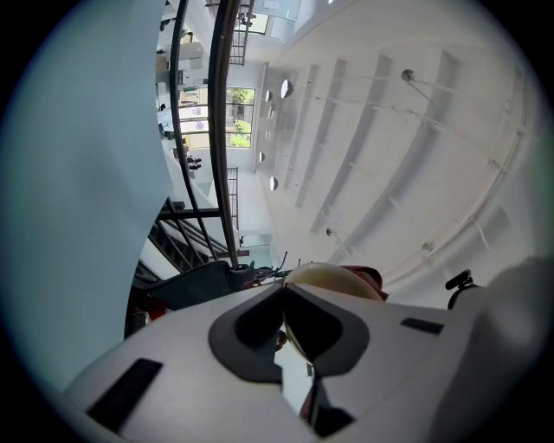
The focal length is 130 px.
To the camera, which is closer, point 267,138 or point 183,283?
point 183,283

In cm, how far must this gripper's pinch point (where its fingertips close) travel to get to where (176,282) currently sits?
66.7

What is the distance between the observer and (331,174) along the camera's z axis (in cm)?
378.4

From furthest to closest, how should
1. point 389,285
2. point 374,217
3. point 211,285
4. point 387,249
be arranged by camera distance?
point 374,217 → point 387,249 → point 389,285 → point 211,285

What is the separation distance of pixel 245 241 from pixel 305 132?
522.2 cm

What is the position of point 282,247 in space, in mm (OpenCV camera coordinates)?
(108, 969, 4566)

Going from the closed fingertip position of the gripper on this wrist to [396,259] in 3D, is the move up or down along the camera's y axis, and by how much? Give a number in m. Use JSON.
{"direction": "down", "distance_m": 0.672}

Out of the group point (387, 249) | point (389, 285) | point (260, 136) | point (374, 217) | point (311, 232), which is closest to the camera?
point (389, 285)

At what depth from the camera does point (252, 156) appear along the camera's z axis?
22.205ft

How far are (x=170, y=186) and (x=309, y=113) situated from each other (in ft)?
17.750

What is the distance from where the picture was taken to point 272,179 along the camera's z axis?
4732 mm

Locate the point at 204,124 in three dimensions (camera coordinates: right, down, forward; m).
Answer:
(-3.983, -5.147, 5.488)

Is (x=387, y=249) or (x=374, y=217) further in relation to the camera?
(x=374, y=217)

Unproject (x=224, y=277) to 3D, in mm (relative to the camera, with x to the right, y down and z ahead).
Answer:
(-319, 331, 694)

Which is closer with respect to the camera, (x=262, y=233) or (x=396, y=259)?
(x=396, y=259)

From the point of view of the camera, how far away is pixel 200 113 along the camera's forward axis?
4971 mm

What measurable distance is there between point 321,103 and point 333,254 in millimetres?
4827

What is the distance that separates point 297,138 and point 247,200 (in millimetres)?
3524

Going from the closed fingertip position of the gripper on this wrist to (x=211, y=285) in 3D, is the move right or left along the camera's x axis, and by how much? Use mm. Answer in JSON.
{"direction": "left", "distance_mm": 404}

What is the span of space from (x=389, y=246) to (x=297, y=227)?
3.501 m

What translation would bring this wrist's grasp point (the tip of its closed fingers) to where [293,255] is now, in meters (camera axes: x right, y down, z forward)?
(0.486, 1.163, 4.313)

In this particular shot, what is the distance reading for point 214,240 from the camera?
3.552 m

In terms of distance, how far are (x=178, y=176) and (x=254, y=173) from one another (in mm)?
5786

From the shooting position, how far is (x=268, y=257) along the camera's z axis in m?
5.934

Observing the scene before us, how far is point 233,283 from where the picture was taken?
74.8 centimetres

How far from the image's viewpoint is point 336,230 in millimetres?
3766

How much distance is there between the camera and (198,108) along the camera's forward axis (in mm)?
4724
